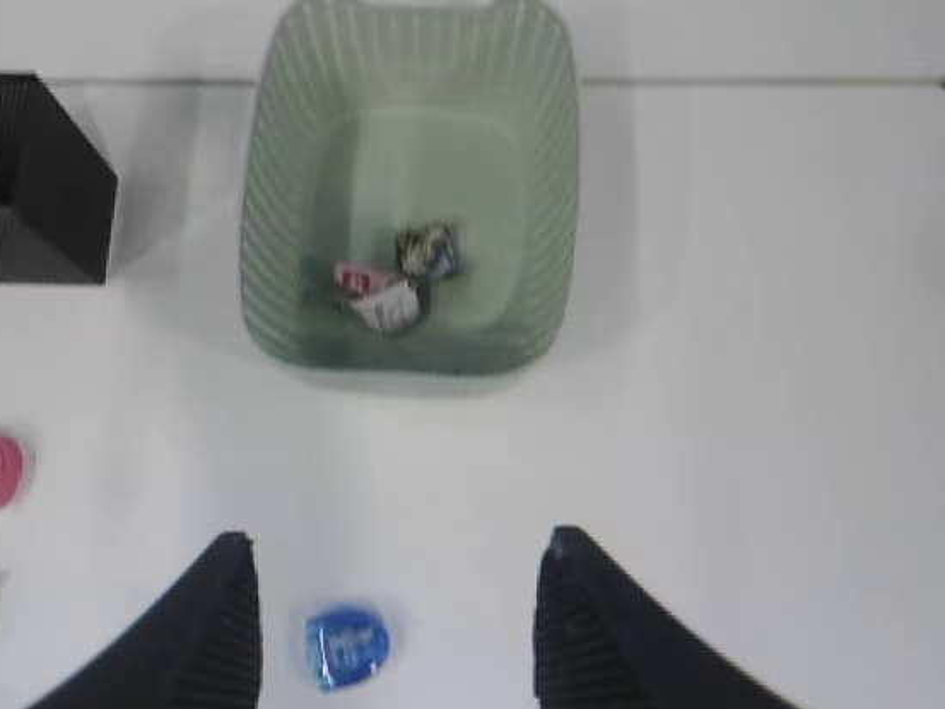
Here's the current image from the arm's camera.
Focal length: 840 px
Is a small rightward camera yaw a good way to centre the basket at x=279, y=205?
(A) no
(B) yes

(A)

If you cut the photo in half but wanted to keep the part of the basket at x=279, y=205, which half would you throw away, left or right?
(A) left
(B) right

(B)

